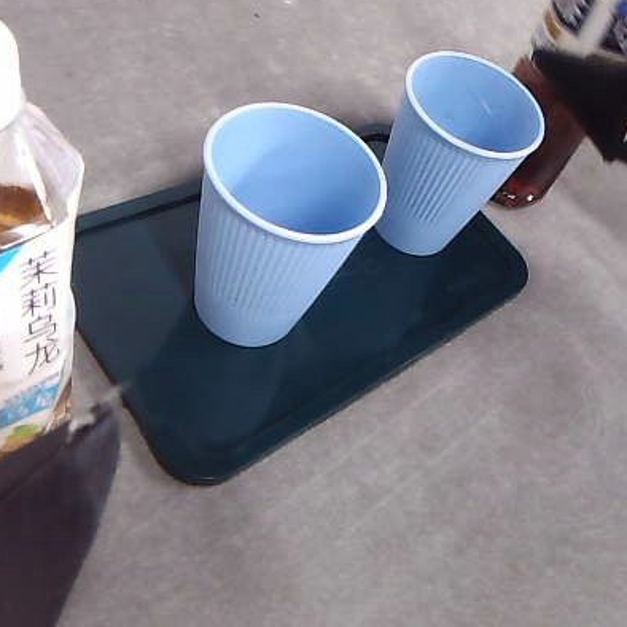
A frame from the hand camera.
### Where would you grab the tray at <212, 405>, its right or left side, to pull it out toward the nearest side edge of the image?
Left.

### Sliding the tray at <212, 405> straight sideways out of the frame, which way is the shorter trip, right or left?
Left.

